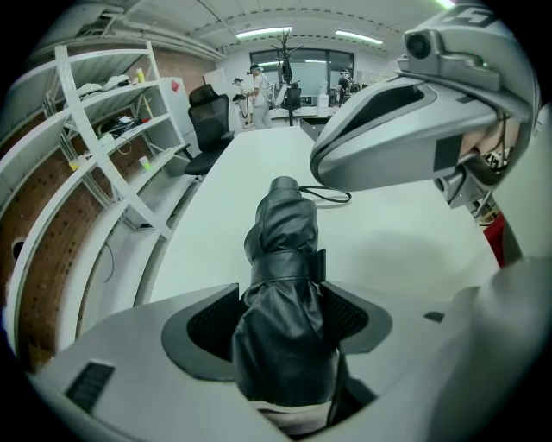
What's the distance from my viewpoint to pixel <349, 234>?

14.6 cm

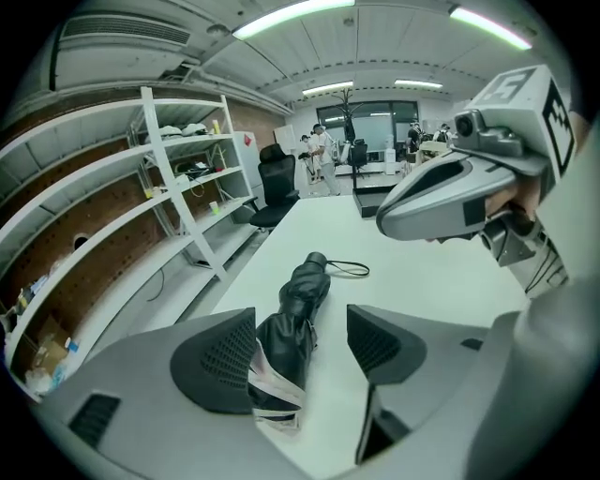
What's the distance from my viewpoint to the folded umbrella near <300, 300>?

16.4 cm

